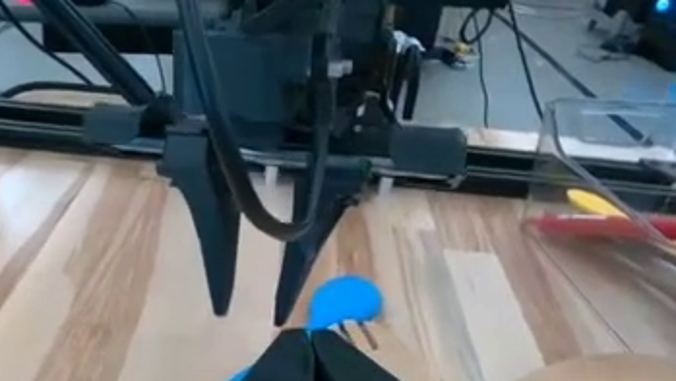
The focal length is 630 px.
Where along the depth axis is the point at column 12, row 238, counting from the camera (centimetres)? 44.6
How far is the point at column 136, row 374 from me, looking through this camera (centimetres)? 34.8
Which is nearer to us in this shot, the point at column 153, row 97 or the point at column 74, row 376? point at column 74, row 376
Along the viewing direction, how far away is the point at column 324, row 258 (centimetres)? 49.0
Could you figure out which of the point at column 105, row 159 and the point at column 525, row 318 is farther away? point at column 105, row 159
In the actual world, the point at column 153, row 97 is how far from the point at column 74, row 376 (centimetres)? 31.5
